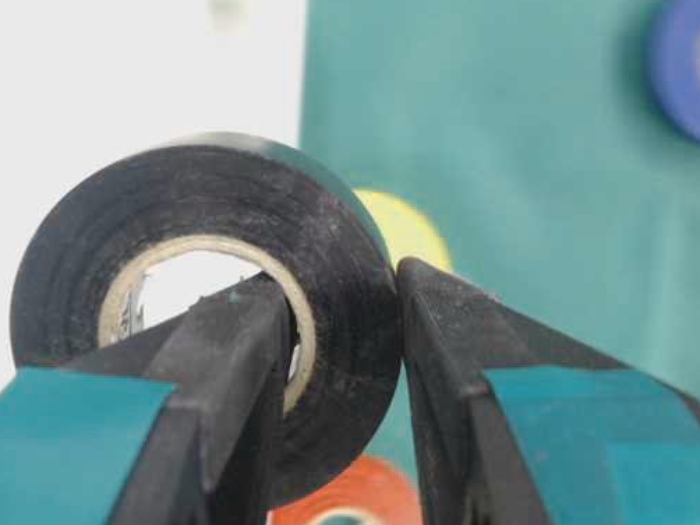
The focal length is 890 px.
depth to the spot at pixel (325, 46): 38.3cm
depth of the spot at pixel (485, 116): 38.7cm
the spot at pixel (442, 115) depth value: 38.6cm
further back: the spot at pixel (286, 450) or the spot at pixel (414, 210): The spot at pixel (414, 210)
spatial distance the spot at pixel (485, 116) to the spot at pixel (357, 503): 17.7cm
